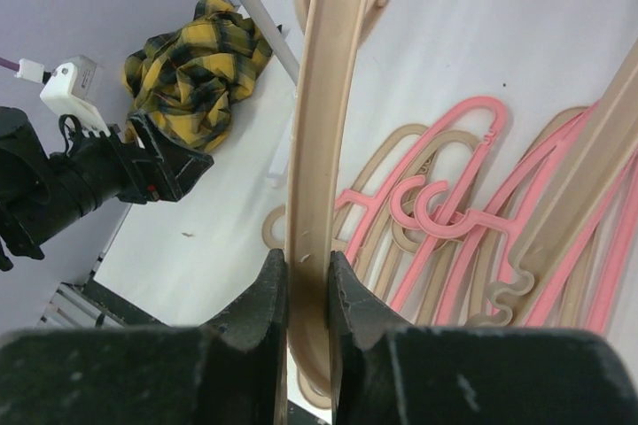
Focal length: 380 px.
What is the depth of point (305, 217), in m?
0.121
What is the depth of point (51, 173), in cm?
33.6
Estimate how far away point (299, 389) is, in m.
0.503
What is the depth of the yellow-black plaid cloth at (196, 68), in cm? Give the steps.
Actual size ≈ 19.3 cm
Opposite edges: (152, 38), (241, 99)
Size in the image = √((241 − 152)² + (99 − 38)²) = 108 px
Distance from the camera = focal length × actual size ÷ size in the image = 380 × 19.3 ÷ 108 = 67.9 cm
